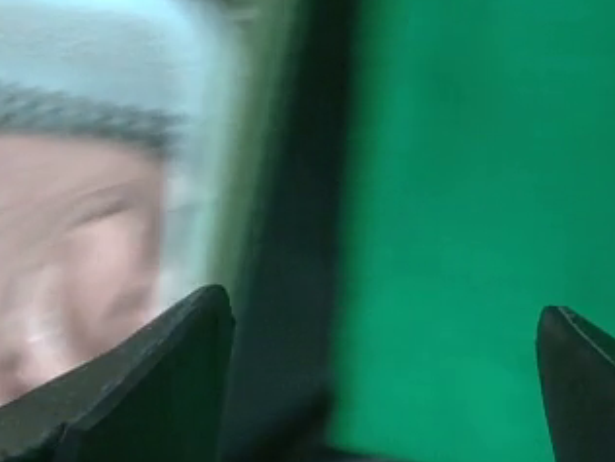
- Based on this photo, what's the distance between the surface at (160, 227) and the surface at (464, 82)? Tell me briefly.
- About 5.6 inches apart.
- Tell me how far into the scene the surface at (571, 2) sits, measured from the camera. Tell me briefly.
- Approximately 10.8 inches.
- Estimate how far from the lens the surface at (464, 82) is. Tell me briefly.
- 11.1 inches from the camera.
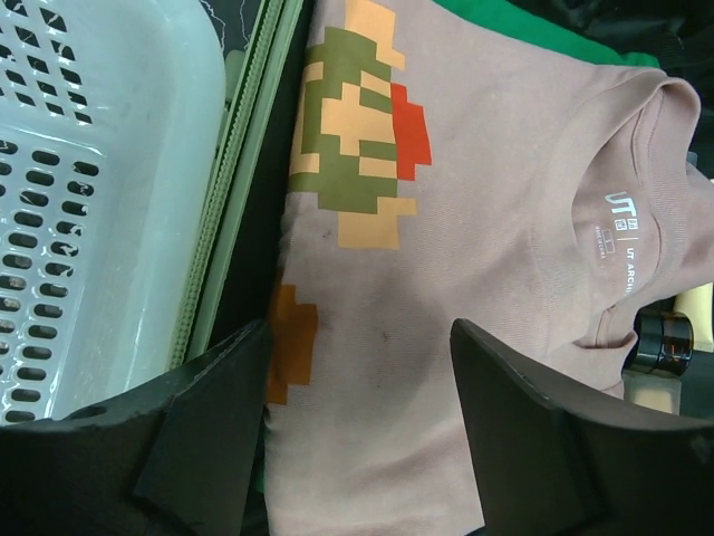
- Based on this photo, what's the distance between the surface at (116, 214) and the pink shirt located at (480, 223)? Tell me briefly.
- About 6.3 inches apart.
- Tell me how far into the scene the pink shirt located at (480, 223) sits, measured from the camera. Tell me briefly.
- Approximately 6.8 inches.
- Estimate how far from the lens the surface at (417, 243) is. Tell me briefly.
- 6.2 inches from the camera.
